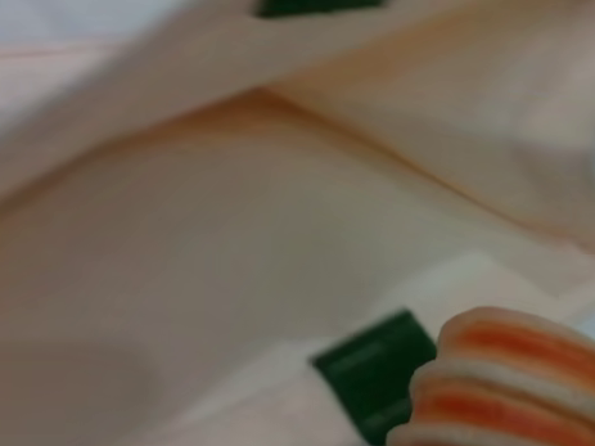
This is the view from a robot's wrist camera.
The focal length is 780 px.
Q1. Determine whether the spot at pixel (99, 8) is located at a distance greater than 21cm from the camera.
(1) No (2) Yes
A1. 2

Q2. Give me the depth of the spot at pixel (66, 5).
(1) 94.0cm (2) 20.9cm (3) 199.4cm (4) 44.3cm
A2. 4

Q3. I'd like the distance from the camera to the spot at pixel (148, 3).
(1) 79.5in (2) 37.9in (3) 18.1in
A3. 3

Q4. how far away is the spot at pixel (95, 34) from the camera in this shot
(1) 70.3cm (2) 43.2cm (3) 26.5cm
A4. 2

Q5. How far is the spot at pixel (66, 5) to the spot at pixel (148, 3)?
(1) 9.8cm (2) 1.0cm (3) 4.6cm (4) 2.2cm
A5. 3

